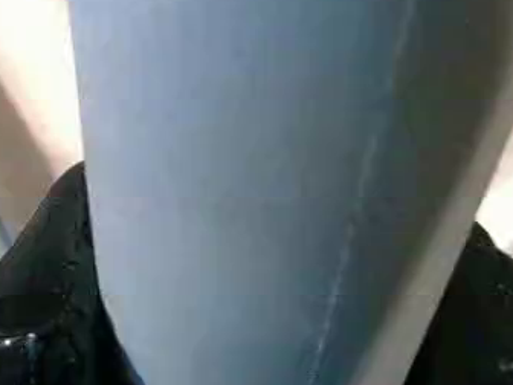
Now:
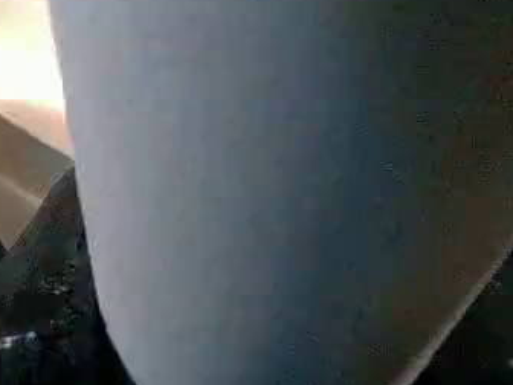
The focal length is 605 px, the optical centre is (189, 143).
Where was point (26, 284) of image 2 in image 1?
on the gripper
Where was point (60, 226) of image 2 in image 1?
on the gripper
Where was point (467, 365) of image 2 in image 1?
on the gripper
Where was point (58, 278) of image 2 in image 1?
on the gripper
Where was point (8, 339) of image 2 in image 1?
on the gripper
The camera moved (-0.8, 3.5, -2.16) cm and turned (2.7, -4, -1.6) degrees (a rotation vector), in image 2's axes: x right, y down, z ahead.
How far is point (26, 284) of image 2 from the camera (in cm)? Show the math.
Same point in image 1: it moves with the camera, so can't triangulate
Depth ≈ 7.5 cm
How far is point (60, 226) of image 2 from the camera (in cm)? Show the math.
Same point in image 1: it moves with the camera, so can't triangulate
Depth ≈ 8.3 cm
